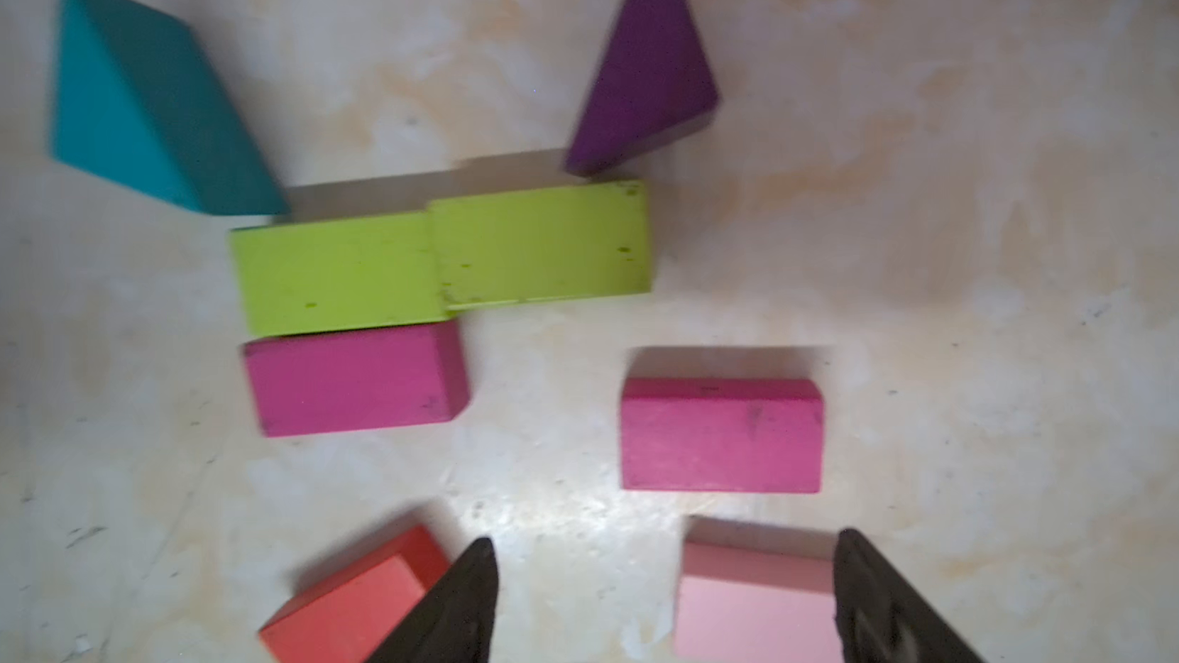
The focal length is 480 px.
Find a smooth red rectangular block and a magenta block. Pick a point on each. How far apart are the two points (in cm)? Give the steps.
Smooth red rectangular block: at (326, 630), depth ≈ 15.7 cm
Magenta block: at (709, 435), depth ≈ 13.9 cm
Difference in the image plane ≈ 14.0 cm
Depth difference = 15.7 - 13.9 = 1.8 cm
Straight-line distance = √(difference in the image plane² + depth difference²) = √(14.0² + 1.8²) = 14.1 cm
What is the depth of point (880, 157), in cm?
14.0
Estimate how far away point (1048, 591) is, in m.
0.160
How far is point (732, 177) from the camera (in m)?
0.142
